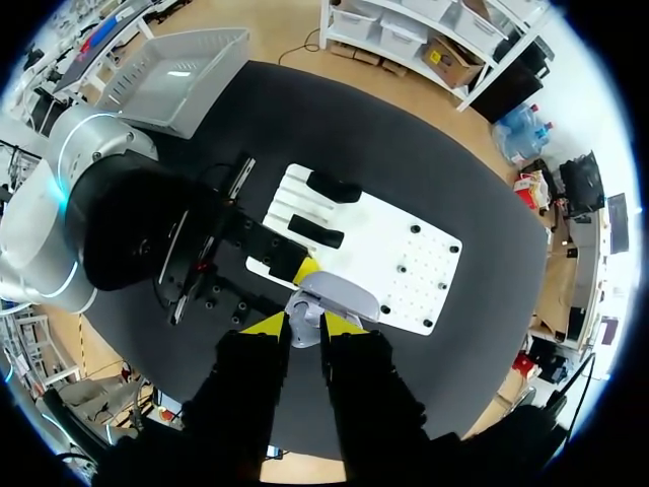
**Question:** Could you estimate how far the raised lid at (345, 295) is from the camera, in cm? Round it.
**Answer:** 11 cm from the camera.

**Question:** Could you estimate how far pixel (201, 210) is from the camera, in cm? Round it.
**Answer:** 12 cm from the camera.

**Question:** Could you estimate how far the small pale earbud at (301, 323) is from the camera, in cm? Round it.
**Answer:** 11 cm from the camera.

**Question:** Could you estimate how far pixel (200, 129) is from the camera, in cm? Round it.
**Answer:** 29 cm from the camera.

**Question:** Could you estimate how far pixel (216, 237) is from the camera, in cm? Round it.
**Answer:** 12 cm from the camera.

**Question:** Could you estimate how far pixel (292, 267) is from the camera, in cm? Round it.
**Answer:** 12 cm from the camera.

